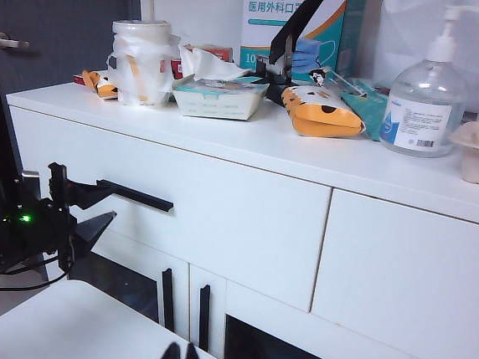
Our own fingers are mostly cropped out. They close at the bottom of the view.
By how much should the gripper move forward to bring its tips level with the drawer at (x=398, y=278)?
256 millimeters

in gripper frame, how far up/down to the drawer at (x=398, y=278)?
212 millimeters down

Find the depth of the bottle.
426 millimeters

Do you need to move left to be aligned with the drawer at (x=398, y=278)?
Nope

